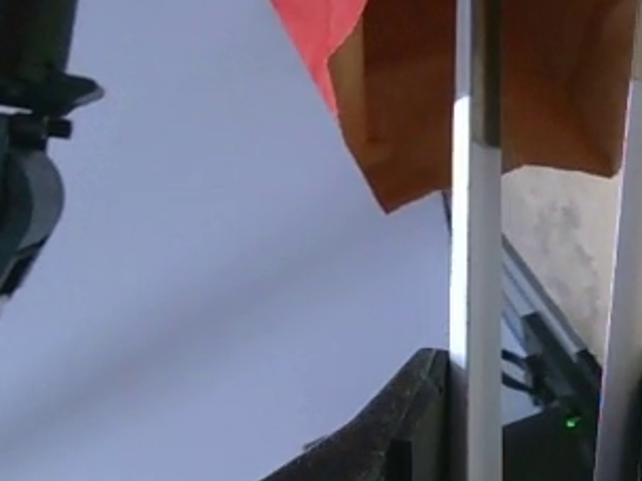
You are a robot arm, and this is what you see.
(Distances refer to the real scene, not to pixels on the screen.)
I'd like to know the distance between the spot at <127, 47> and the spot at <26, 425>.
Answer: 29.8 centimeters
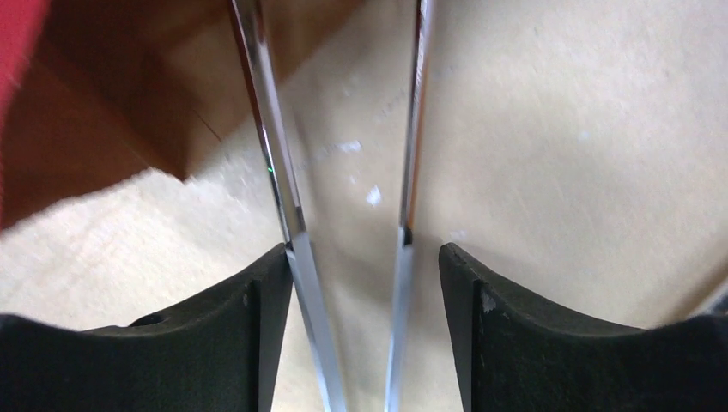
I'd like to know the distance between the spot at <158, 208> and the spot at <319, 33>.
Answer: 9.9 centimeters
